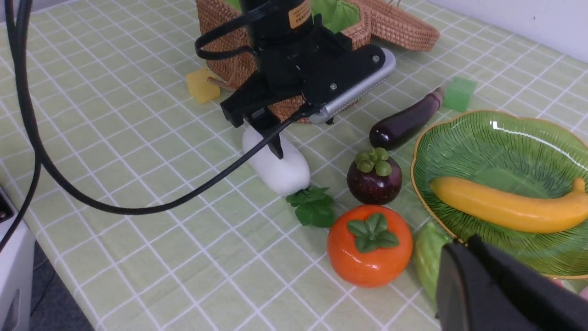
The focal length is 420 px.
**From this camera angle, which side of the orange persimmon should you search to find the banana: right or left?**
right

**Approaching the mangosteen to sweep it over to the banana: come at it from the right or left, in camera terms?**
left

